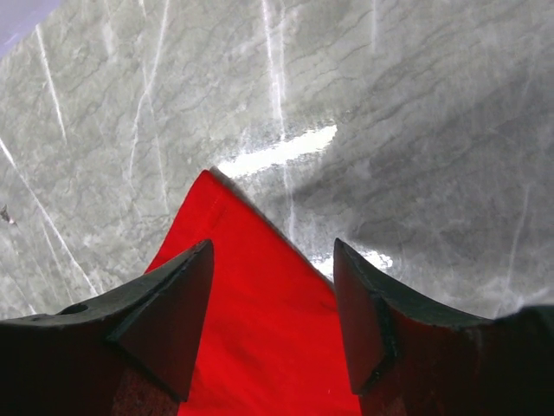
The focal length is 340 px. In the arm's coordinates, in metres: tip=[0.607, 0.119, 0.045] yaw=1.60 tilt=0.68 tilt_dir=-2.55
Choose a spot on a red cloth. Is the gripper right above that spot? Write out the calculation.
Red cloth: at (272, 354)
Spot straight below the gripper: (291, 230)
Offset right in the image ≈ -0.012 m
Offset up in the image ≈ -0.080 m
Image right, in the arm's axes = (cos(yaw), sin(yaw)) = (cos(1.60), sin(1.60)) = (-0.029, 1.000)
Image up, in the arm's axes = (-sin(yaw), cos(yaw)) = (-1.000, -0.029)
Move = offset right × image right + offset up × image up = -0.012 × (-0.029, 1.000) + (-0.080) × (-1.000, -0.029) = (0.080, -0.010) m
Target = tip + move = (0.607, 0.119) + (0.080, -0.010) = (0.687, 0.109) m
Length of the move = √(0.080² + (-0.010)²) = 0.081 m
Lined up (within 0.02 m)? 0.081 ≥ 0.02, so no
